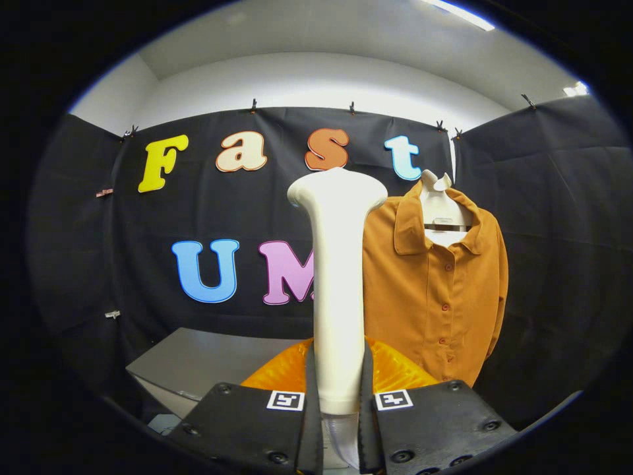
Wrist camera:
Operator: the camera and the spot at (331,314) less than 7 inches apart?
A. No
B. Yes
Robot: B.
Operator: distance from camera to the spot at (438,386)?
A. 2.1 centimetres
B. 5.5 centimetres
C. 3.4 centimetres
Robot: B.
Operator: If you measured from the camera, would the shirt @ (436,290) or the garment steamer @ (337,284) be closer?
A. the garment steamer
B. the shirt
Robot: A.
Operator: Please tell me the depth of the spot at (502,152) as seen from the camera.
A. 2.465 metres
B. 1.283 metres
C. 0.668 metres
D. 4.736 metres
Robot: C.
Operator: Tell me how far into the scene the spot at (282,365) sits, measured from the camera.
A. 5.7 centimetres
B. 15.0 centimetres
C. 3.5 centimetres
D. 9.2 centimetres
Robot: D.
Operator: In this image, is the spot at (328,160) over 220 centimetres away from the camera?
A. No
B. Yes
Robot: A.
